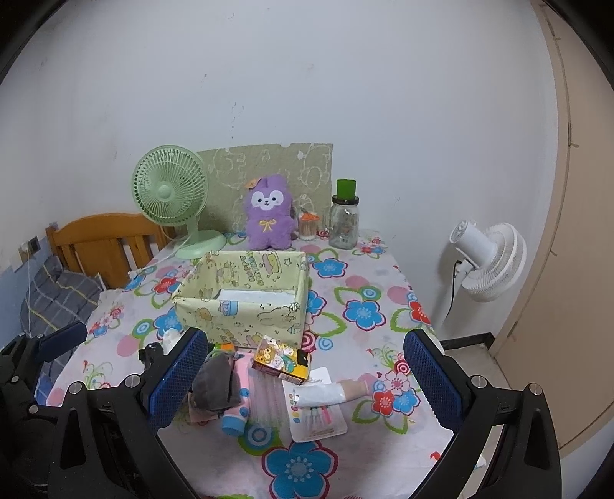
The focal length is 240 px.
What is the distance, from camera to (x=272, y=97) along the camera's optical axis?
0.564 m

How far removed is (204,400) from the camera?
22.5cm

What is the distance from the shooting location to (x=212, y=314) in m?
0.313

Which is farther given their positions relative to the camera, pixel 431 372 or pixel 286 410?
pixel 286 410

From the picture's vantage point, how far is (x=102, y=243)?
75.4 centimetres

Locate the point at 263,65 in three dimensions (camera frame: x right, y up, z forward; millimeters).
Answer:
(-123, 582, 504)

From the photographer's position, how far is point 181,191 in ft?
1.610

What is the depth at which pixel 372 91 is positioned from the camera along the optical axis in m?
0.545

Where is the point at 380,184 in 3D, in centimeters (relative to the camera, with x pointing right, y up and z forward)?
(23.9, 25.0, 69.3)

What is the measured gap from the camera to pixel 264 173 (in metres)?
0.684

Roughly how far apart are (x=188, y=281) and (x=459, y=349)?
1436 mm

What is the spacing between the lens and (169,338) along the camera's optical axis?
0.282 meters

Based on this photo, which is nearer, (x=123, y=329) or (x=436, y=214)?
(x=123, y=329)

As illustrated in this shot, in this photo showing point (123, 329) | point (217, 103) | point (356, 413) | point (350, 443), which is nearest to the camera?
point (350, 443)

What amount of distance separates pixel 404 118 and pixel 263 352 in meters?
0.729

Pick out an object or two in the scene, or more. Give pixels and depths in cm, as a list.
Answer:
- flowered tablecloth (365, 307): 43.9 cm
- yellow cartoon-print fabric bin (238, 307): 30.7 cm
- small cartoon box (282, 359): 29.8 cm
- white tube (330, 394): 26.3 cm
- blue cap (234, 426): 21.9 cm
- grey rolled sock (215, 382): 24.3 cm

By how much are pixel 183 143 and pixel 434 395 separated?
83.1cm

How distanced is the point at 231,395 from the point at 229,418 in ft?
0.098
